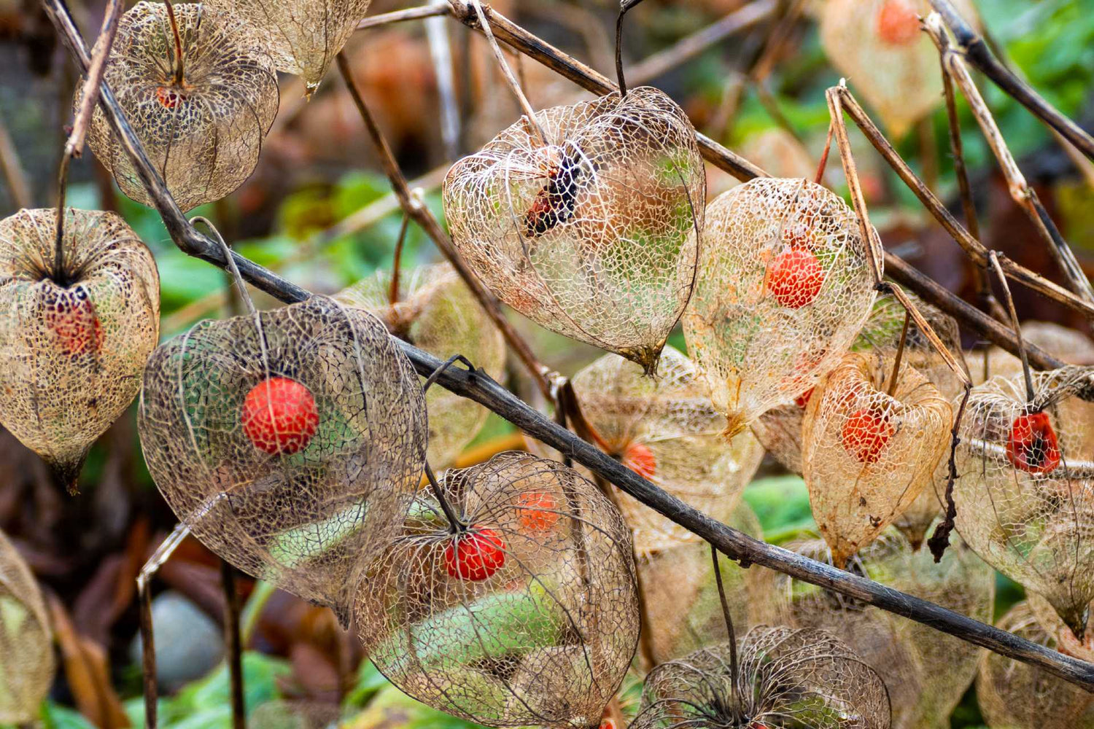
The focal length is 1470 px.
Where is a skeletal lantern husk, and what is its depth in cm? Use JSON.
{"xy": [304, 475], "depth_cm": 25.5}
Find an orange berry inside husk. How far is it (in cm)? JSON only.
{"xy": [279, 415], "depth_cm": 25.1}
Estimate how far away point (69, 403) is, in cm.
27.2
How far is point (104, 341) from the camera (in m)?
0.27
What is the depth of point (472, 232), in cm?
27.3
